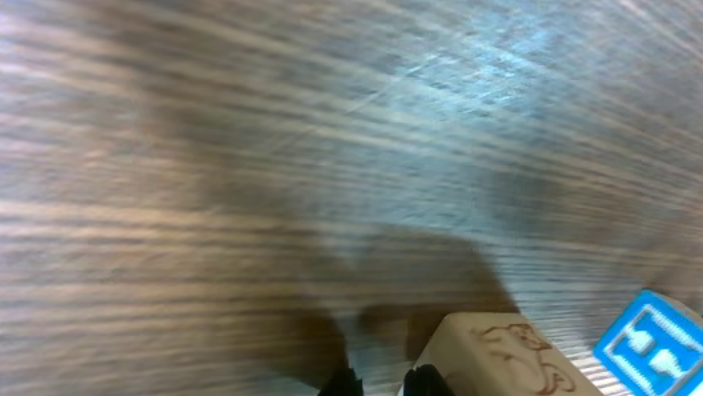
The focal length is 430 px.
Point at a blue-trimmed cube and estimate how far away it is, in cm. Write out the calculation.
Pixel: (669, 355)
Edges: (635, 395), (702, 319)
Size in pixels = sqrt((702 - 635)**2 + (395 - 319)**2) = 101 px
True size ~ 3.2 cm
Depth = focal length * true size / size in pixels = 430 * 3.2 / 101 = 13.6 cm
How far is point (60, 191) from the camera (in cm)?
5.1
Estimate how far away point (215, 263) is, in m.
0.07
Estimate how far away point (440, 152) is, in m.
0.07
